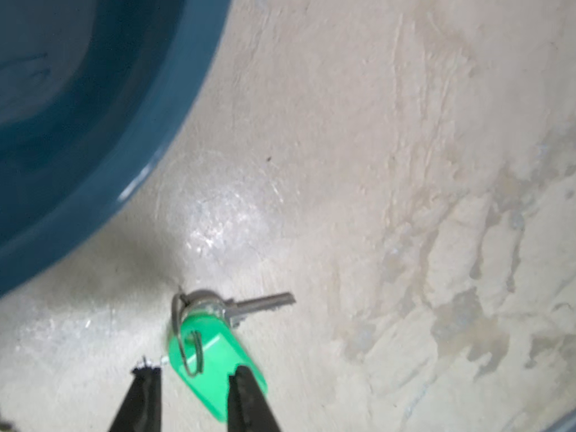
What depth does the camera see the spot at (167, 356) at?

Estimated at 12.0 centimeters.

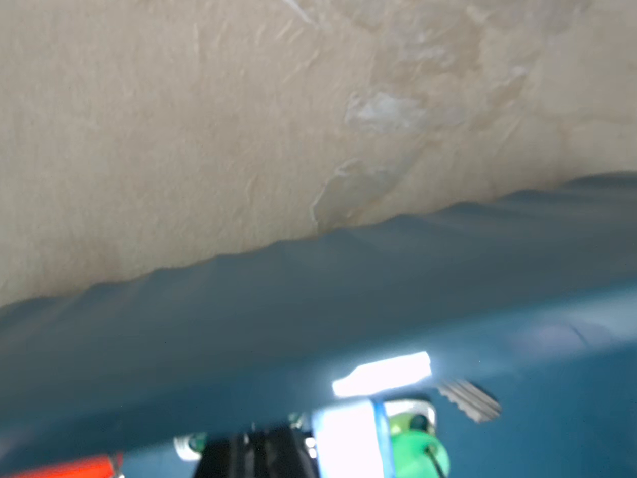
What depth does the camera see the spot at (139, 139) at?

Estimated at 7.3 centimeters.

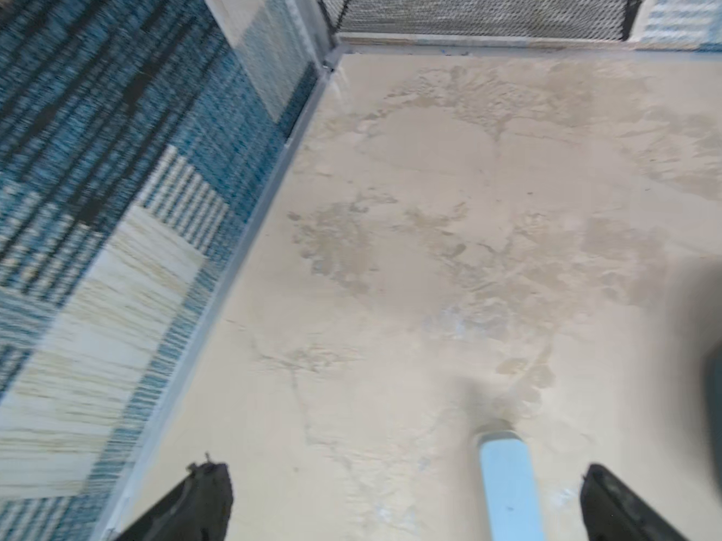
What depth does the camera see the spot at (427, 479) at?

Estimated at 29.1 centimeters.

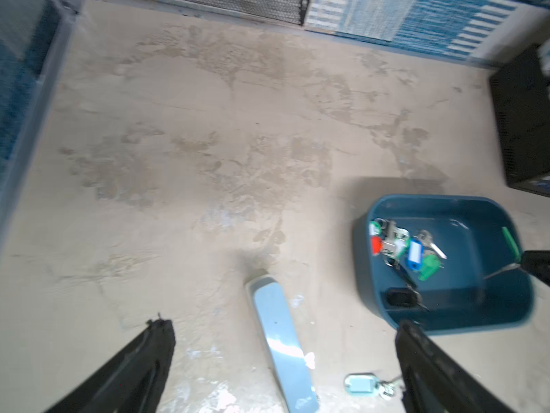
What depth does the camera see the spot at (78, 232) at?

Estimated at 30.4 centimeters.

